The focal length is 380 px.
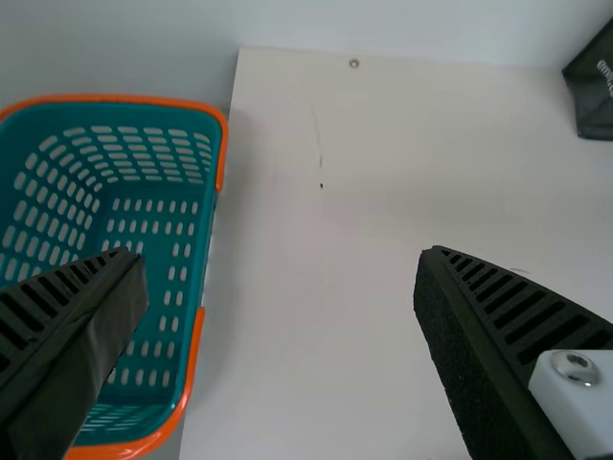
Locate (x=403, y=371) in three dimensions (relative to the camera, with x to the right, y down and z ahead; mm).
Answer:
(103, 156, 394)

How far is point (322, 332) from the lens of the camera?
0.406m

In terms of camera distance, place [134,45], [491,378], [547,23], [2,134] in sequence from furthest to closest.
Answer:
1. [134,45]
2. [547,23]
3. [2,134]
4. [491,378]

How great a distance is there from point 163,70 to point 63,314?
0.606m

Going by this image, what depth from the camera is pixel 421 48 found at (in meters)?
0.544

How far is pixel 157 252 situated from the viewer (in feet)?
1.888

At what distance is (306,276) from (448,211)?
0.198 metres

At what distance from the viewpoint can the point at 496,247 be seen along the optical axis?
0.451 meters

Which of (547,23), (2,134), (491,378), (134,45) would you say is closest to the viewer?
(491,378)

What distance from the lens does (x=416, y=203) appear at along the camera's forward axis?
0.468 metres

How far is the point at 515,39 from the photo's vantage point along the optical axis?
52.4 centimetres

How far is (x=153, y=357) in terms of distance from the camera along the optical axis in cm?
51.7

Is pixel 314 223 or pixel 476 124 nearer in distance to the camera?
pixel 314 223

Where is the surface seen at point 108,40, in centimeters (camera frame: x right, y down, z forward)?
(-29.2, -27.0, 54.6)

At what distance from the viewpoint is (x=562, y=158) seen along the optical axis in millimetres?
503

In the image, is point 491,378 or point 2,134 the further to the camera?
point 2,134

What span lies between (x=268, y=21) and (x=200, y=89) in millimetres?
180

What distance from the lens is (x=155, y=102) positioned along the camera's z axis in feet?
1.489

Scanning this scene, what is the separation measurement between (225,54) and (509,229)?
1.539 feet

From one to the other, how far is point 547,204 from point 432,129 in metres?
0.176

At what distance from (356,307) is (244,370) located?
0.451ft

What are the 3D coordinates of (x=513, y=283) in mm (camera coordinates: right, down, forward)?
(49, 14, 88)

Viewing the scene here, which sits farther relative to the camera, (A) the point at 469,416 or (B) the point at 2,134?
(B) the point at 2,134
